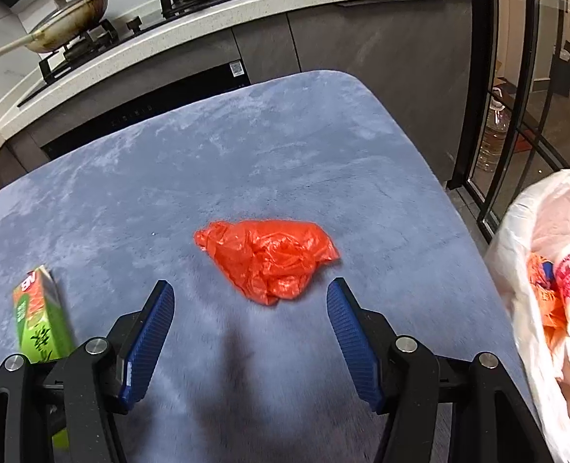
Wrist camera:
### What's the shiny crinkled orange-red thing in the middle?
It looks like a crumpled plastic bag or wrapper.

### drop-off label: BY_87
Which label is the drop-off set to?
BY_87

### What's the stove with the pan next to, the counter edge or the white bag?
The counter edge.

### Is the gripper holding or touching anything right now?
No, the gripper is open and nothing is between its fingers.

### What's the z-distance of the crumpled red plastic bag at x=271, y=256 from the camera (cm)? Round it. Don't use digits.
Fifteen centimetres

